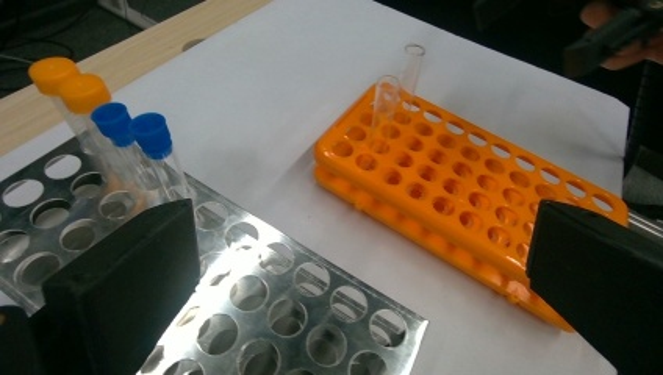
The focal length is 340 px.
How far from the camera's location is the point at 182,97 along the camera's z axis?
13.96 inches

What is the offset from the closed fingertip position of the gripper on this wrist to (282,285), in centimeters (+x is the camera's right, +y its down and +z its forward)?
(-3.5, 4.4, 6.5)

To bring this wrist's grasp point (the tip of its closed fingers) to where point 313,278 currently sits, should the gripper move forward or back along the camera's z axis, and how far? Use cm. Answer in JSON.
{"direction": "forward", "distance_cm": 7.0}

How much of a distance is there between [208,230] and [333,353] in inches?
3.71

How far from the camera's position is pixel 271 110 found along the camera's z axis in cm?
36.1

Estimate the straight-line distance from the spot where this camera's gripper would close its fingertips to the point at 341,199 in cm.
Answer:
19.1

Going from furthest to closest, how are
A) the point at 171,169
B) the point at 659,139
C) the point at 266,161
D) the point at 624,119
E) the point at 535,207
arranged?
the point at 659,139
the point at 624,119
the point at 266,161
the point at 535,207
the point at 171,169

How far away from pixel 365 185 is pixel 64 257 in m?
0.189

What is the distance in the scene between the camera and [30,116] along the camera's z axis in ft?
1.114

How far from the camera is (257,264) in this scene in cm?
18.3

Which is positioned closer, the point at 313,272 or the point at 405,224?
the point at 313,272

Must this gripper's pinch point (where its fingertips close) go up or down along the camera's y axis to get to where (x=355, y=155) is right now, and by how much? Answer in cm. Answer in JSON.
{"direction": "up", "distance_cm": 3.3}

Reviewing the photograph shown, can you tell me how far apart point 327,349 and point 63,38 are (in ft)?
5.939

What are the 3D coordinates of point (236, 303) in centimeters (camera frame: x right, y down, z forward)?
(-4.8, 5.8, 17.0)

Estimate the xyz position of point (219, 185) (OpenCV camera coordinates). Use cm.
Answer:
(-9.8, -0.2, 29.7)

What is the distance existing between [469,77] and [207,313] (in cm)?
42.2

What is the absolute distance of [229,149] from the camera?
1.057ft

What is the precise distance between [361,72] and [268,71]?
114 mm

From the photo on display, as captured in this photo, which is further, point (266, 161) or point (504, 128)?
point (504, 128)

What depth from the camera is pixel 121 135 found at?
0.559ft

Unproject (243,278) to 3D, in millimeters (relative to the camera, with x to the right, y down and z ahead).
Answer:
(-46, 48, 178)

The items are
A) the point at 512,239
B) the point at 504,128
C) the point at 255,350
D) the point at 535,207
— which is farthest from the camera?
the point at 504,128

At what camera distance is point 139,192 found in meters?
0.199

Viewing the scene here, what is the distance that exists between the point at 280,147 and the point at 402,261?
0.156 meters

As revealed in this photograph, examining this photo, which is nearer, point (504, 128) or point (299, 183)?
point (299, 183)

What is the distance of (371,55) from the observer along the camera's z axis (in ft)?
1.457

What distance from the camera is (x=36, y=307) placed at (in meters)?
0.157
